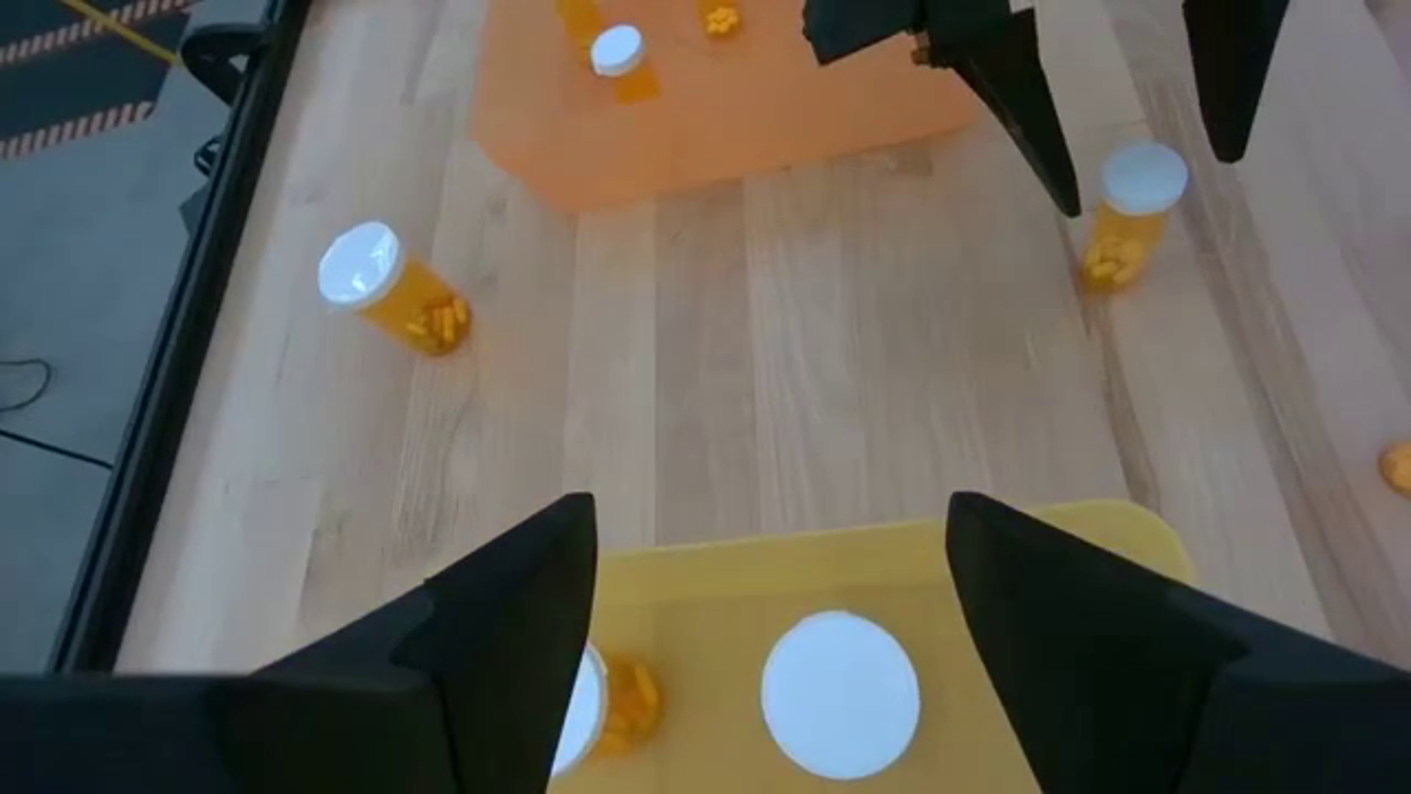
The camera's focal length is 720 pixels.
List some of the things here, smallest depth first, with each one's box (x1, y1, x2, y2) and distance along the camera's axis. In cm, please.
white round lid: [761, 611, 922, 781], 20.1 cm
white round lid: [1102, 143, 1188, 216], 24.1 cm
orange pill bottle: [1080, 143, 1188, 293], 24.1 cm
orange pill bottle: [551, 644, 661, 776], 26.2 cm
yellow tray: [551, 501, 1193, 794], 28.8 cm
orange box: [472, 0, 977, 212], 31.6 cm
orange pill bottle: [317, 221, 472, 355], 32.9 cm
white round lid: [317, 221, 403, 311], 33.2 cm
orange pill bottle: [591, 24, 659, 104], 34.1 cm
white round lid: [591, 24, 646, 77], 34.2 cm

